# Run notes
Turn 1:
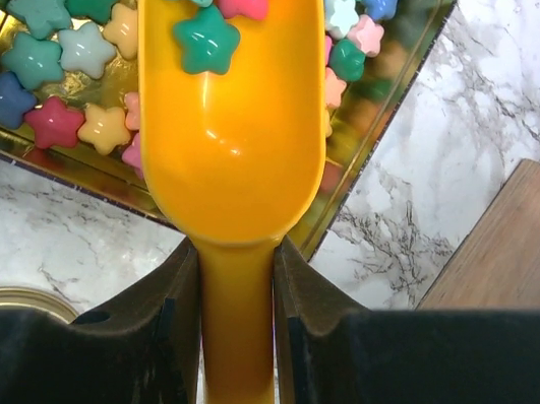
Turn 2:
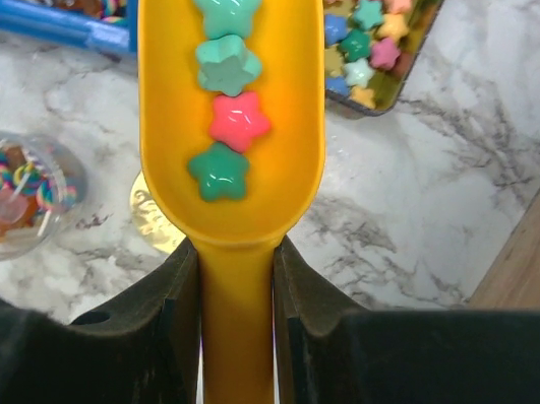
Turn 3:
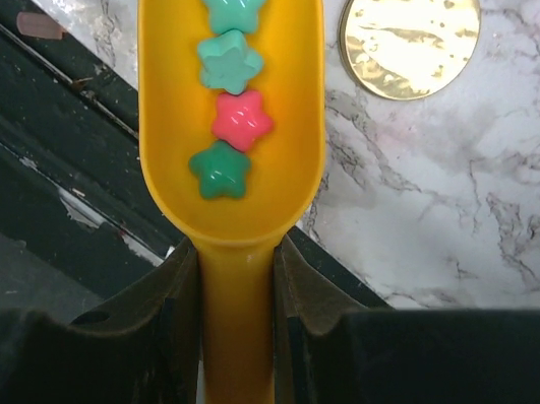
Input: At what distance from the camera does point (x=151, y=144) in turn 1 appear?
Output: It's 12.6 cm away.
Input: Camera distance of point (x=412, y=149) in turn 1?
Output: That's 28.8 cm.
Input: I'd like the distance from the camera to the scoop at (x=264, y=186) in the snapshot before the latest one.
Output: 13.9 cm or so.
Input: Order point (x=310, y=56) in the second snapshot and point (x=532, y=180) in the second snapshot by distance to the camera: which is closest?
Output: Point (x=310, y=56) in the second snapshot is closer.
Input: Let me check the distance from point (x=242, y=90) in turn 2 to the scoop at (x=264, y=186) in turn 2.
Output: About 3.7 cm.
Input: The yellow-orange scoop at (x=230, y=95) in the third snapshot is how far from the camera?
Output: About 14.4 cm.
